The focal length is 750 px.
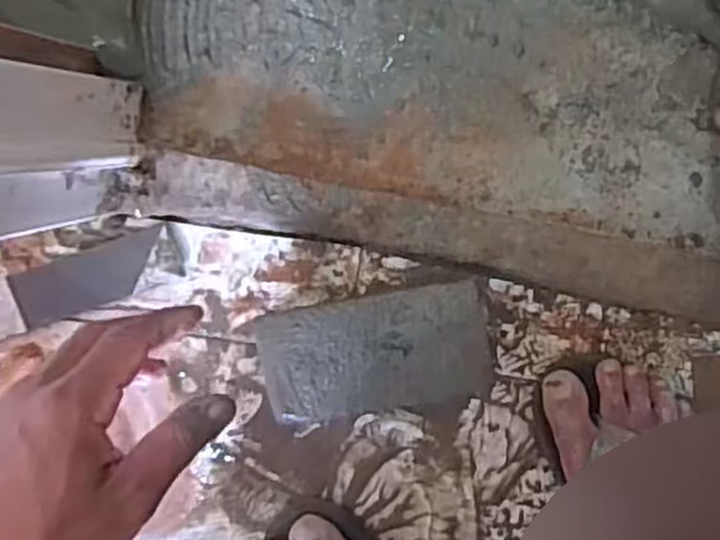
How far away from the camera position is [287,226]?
547mm

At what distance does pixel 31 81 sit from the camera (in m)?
0.41

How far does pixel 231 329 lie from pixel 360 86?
0.679 feet

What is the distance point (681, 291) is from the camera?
1.734ft

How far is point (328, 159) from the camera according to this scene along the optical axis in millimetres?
557

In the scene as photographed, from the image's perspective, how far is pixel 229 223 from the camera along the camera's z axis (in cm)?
55.4

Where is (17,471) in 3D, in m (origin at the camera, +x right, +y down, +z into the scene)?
(-0.140, 0.085, 0.341)

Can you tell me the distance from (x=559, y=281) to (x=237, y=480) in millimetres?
295

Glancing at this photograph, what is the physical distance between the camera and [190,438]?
37.9 cm

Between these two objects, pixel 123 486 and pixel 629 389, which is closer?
pixel 123 486

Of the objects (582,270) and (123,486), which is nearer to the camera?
(123,486)

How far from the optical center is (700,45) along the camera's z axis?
0.51 m

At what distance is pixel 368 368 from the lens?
0.52 metres

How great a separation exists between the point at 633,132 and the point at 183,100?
0.33m

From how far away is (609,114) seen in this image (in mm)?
531

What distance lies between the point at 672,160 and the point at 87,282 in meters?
0.45

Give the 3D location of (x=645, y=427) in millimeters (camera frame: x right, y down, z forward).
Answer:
(215, 118, 533)

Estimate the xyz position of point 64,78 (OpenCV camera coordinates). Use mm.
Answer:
(-162, -108, 451)

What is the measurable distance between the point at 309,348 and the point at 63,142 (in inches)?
7.74

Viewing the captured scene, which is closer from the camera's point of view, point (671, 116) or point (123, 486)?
point (123, 486)

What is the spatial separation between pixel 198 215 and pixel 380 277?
5.38 inches
